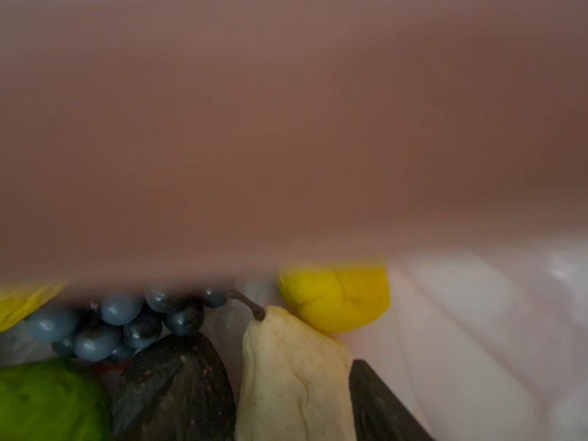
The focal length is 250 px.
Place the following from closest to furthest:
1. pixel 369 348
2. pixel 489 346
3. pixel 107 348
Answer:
pixel 107 348 < pixel 369 348 < pixel 489 346

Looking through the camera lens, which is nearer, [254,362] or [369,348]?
[254,362]

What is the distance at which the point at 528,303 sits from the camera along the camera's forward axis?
23.0 cm

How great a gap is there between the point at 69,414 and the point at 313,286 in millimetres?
115

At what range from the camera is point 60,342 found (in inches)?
4.13

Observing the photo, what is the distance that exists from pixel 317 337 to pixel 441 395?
13.2cm

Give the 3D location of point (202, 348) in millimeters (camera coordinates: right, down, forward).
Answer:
(-48, 61, 122)

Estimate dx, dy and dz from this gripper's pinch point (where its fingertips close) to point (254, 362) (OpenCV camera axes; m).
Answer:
(-0.010, 0.004, 0.012)

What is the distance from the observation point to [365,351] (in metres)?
0.175

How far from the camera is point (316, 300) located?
12.4 cm

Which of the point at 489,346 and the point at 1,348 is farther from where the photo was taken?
the point at 489,346

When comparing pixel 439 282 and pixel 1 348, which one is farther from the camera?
pixel 439 282

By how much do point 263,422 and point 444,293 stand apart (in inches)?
6.81

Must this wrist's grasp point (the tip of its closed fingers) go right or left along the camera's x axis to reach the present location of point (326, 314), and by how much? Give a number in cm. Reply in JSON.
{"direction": "right", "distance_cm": 2.3}

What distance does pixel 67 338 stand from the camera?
100 mm

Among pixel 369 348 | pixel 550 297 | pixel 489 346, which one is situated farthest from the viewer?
pixel 550 297

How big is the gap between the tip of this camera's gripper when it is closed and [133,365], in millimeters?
72

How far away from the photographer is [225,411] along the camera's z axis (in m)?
0.113

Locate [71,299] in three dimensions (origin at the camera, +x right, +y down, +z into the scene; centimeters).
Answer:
(-10.0, 3.3, 10.1)

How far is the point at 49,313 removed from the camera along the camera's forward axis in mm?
94

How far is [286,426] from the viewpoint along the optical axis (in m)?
0.095

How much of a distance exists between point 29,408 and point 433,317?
0.238 meters

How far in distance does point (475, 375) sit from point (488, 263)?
87mm

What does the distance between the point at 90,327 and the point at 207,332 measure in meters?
0.062

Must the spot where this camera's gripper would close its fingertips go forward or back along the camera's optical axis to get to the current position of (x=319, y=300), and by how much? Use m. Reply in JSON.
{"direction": "forward", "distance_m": 0.032}

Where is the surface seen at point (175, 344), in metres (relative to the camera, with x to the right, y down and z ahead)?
(-0.060, 0.058, 0.117)

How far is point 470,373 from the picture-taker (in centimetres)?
19.5
